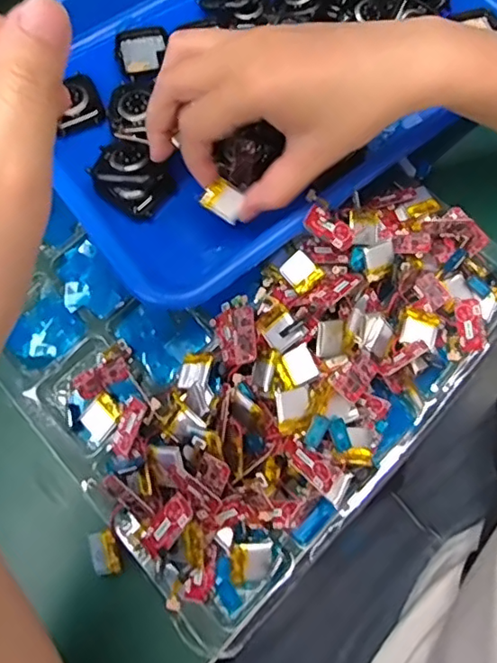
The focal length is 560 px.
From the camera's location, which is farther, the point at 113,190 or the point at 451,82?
the point at 113,190

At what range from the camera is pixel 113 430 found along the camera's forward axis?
0.315m

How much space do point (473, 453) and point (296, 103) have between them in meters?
0.384

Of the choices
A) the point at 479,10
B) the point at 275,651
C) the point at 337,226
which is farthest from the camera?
the point at 275,651

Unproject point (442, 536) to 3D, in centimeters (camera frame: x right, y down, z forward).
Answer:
(14.8, 14.9, 45.9)

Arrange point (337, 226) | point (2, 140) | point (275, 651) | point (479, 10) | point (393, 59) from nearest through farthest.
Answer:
point (2, 140) < point (393, 59) < point (337, 226) < point (479, 10) < point (275, 651)

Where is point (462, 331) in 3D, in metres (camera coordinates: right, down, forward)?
(0.121, -0.003, 0.317)

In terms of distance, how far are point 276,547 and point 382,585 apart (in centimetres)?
20.5

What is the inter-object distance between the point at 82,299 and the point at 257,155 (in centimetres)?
13.5

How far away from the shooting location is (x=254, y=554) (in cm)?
30.5

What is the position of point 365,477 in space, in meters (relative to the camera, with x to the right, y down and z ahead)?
(0.059, 0.070, 0.301)

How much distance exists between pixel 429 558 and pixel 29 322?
33.5 cm

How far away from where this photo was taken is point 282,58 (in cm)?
22.8

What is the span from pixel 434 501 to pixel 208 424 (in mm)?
285

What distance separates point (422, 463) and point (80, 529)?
323 millimetres

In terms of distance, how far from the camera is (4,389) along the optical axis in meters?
0.323

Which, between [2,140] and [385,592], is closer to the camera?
[2,140]

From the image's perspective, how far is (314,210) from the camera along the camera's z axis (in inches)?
11.70

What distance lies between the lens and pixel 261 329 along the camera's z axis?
0.300 m

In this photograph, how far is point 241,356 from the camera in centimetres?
30.4

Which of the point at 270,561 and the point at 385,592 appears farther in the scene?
the point at 385,592

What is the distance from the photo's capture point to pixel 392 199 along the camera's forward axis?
0.328 metres

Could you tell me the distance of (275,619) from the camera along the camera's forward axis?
1.553 ft
